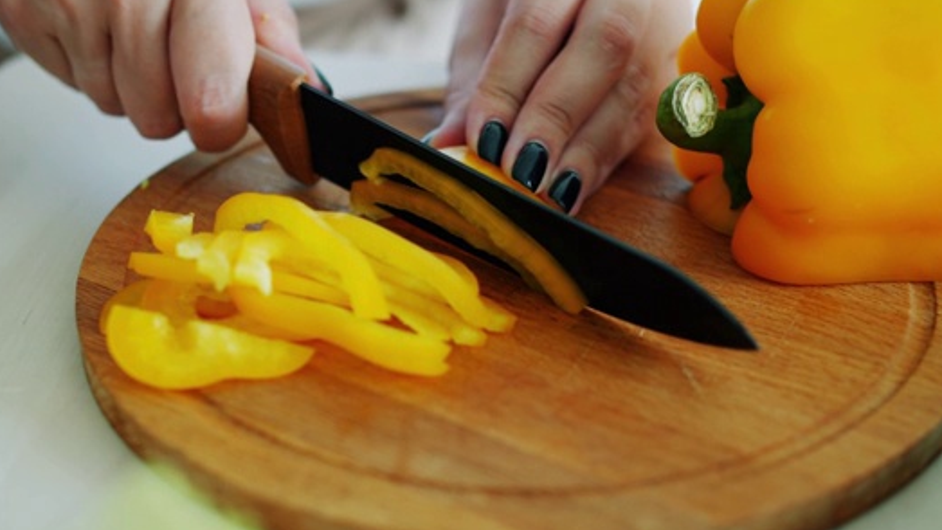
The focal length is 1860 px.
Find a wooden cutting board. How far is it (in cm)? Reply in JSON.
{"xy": [559, 410], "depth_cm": 57.3}
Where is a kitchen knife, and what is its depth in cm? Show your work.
Location: (573, 242)
Opposite edges: (249, 87), (753, 343)
Span in pixels = sqrt((753 - 249)**2 + (343 - 87)**2) = 565 px
True span ~ 18.6 cm
Depth = focal length * true span / span in pixels = 1860 * 18.6 / 565 = 61.2 cm
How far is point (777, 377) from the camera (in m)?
0.587
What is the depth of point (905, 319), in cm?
61.9
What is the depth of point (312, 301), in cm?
59.4
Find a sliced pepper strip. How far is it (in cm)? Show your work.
Location: (485, 222)
Opposite edges: (380, 148), (586, 300)
Span in pixels = sqrt((586 - 380)**2 + (300 - 148)**2) = 256 px
True span ~ 8.5 cm
Depth = focal length * true span / span in pixels = 1860 * 8.5 / 256 = 61.8 cm
